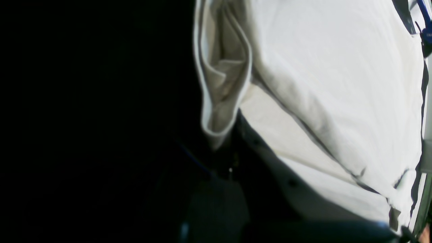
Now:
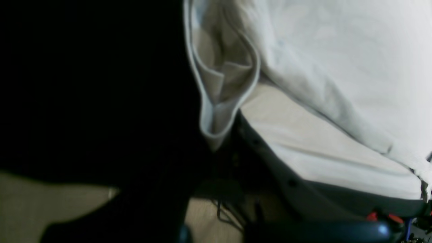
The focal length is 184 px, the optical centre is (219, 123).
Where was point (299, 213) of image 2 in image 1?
on the gripper
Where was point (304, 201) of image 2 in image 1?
on the gripper
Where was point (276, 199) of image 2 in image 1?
on the gripper
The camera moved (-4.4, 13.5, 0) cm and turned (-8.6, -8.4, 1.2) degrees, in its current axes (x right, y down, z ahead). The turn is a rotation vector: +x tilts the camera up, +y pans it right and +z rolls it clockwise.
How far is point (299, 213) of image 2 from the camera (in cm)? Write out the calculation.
In image 1: it moves with the camera, so can't triangulate
Estimated depth ~ 5.2 cm
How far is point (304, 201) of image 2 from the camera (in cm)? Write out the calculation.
In image 1: it moves with the camera, so can't triangulate
Estimated depth ~ 5.6 cm
